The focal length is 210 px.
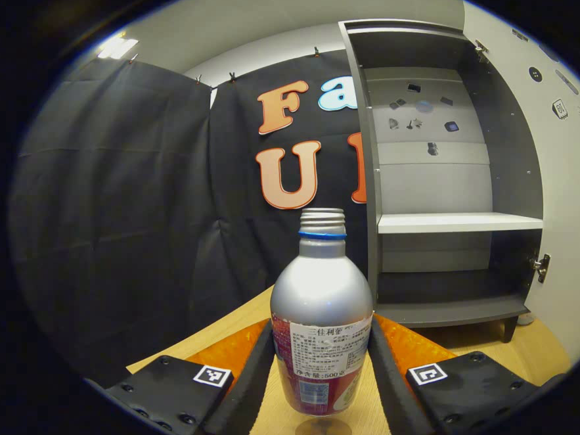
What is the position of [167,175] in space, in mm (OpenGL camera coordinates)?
(-557, 212, -815)

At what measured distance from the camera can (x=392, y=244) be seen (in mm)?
525

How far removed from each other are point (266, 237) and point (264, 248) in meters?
0.07

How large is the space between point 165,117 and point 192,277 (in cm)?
87.1

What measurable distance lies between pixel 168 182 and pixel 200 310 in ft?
2.21

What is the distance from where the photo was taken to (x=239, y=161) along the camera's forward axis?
3.192 ft

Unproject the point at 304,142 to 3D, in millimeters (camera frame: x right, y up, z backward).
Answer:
(51, 344, -804)

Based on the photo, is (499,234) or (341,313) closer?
(341,313)

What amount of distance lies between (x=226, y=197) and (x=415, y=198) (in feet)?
2.72

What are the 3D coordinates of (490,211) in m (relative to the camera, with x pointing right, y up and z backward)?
(0.572, 0.025, -0.396)

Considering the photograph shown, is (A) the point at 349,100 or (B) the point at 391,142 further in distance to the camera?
(A) the point at 349,100

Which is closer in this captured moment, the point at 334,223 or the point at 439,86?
the point at 334,223

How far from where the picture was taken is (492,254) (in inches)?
14.79

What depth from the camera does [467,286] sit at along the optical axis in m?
0.34

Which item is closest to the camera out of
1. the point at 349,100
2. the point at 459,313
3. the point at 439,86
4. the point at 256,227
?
the point at 459,313

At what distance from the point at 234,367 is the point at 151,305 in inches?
33.93

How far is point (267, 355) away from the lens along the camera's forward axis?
10.1 cm

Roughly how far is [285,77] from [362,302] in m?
1.14

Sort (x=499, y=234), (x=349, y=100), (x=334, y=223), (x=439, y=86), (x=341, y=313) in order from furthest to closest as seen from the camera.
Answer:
1. (x=349, y=100)
2. (x=439, y=86)
3. (x=499, y=234)
4. (x=334, y=223)
5. (x=341, y=313)

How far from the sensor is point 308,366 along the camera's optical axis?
0.09 meters

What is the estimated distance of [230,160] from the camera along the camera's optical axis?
984 millimetres

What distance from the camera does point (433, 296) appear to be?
34.7 cm

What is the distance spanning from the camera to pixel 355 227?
0.74 m
